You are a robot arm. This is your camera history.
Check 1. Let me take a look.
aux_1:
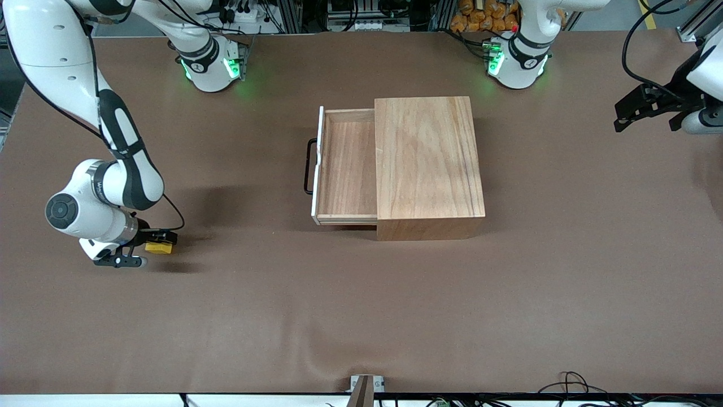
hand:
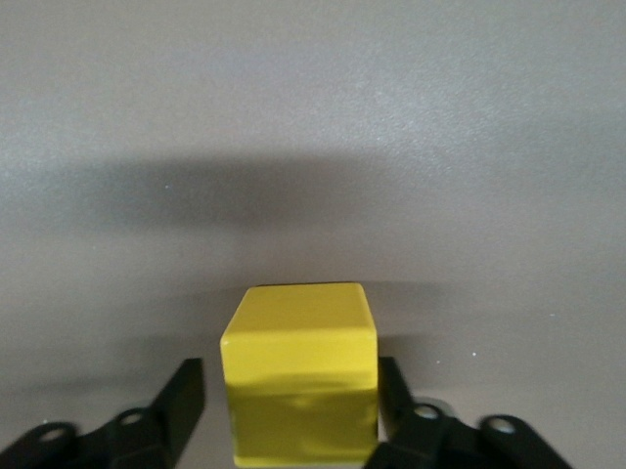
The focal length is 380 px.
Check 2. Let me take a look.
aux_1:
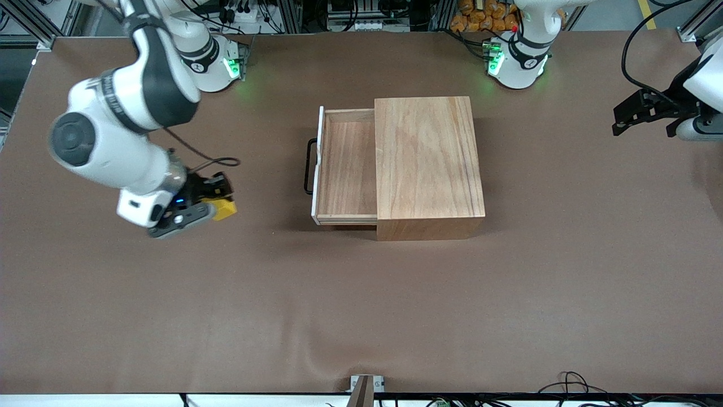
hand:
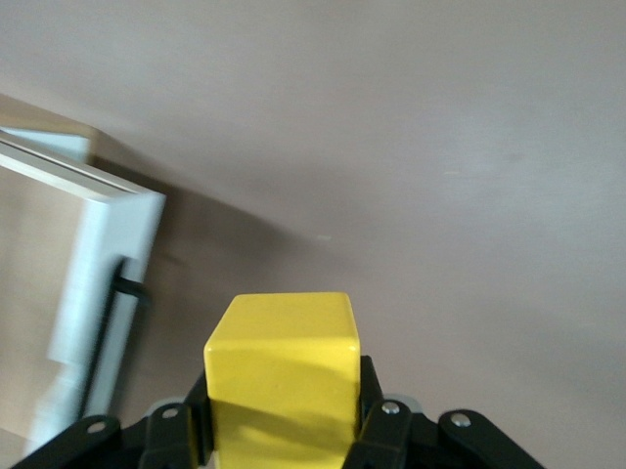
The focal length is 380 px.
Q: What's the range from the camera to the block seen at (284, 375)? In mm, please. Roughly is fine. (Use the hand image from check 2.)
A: 120 mm
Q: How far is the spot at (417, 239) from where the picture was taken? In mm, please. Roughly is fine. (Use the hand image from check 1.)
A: 161 mm
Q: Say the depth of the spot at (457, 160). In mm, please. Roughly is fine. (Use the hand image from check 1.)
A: 154 mm
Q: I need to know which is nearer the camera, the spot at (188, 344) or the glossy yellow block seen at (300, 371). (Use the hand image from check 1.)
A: the glossy yellow block seen at (300, 371)
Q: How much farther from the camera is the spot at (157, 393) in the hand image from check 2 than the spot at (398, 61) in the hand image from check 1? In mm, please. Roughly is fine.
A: 375 mm
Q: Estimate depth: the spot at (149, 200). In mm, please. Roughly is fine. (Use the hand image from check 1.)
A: 160 mm
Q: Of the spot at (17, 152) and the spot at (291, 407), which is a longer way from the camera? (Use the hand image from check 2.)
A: the spot at (17, 152)
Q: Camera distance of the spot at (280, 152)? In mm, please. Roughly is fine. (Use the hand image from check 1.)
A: 155 mm
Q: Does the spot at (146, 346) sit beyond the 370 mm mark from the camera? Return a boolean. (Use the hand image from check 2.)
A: true
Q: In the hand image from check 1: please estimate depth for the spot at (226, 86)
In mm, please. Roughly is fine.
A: 150 mm
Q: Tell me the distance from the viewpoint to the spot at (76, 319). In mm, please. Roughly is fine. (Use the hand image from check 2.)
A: 292 mm
